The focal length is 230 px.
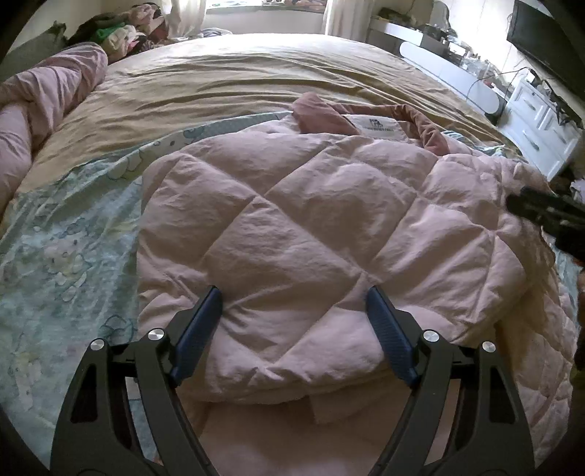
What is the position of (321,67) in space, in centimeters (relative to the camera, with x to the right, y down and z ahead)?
(7.8, -43.7, 47.5)

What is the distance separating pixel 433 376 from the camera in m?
0.048

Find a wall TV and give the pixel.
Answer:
[548, 40]

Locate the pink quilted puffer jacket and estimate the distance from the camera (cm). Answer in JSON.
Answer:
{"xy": [329, 227], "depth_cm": 12.4}

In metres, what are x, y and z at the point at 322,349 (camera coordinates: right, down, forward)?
(0.013, 0.050, 0.087)

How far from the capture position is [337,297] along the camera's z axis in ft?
0.342

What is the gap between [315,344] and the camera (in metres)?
0.089

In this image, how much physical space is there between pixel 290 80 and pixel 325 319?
1.536 feet

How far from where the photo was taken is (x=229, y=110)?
0.314m

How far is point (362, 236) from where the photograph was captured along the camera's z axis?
121mm

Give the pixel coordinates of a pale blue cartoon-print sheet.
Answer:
(65,234)

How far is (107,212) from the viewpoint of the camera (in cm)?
19.6

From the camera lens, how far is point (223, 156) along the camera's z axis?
147mm

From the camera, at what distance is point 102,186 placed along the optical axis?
209 mm

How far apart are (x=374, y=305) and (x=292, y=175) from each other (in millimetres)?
89

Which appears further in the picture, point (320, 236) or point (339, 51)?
point (339, 51)

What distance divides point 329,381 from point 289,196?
100 mm

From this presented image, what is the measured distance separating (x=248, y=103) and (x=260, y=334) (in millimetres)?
359

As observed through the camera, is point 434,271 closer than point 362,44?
Yes

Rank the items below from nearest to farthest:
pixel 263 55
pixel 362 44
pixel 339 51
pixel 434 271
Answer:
pixel 434 271, pixel 263 55, pixel 339 51, pixel 362 44
